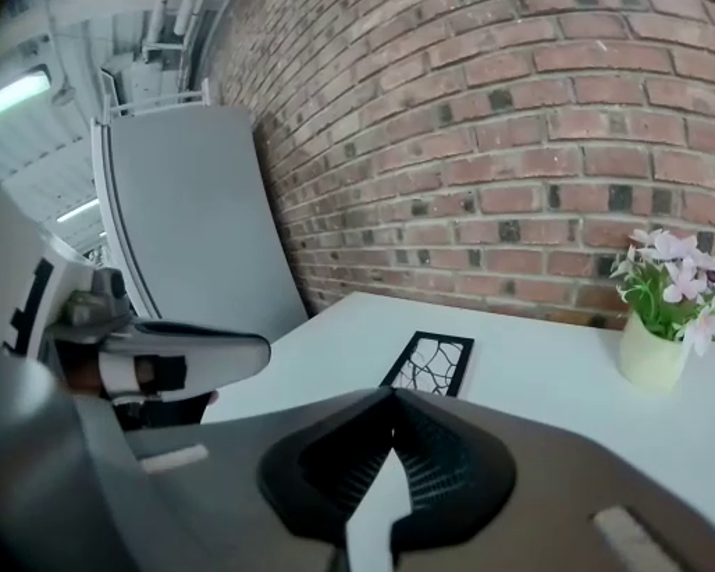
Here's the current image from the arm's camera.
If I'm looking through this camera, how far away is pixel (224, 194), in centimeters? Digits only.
63.6

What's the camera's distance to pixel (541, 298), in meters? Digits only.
0.305

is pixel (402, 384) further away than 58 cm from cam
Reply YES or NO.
NO

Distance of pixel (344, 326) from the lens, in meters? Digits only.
0.498

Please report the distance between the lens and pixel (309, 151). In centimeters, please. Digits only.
57.9

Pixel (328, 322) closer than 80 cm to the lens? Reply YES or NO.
YES

